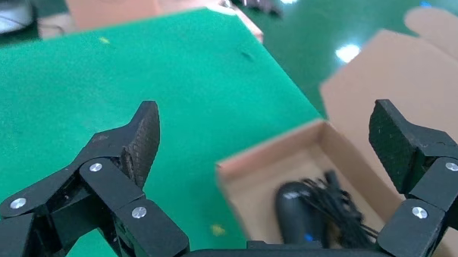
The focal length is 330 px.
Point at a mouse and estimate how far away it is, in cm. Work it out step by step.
Pixel: (299, 212)
Edge pixels: (278, 221), (319, 212)
Span in the image = √((319 − 278)² + (221 − 212)²) = 42 px
Actual span ≈ 5.1 cm
Distance from the camera = focal length × actual span / span in the image = 330 × 5.1 / 42 = 40.1 cm
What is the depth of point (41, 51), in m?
0.68
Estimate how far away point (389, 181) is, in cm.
42.0
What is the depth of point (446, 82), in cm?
41.4
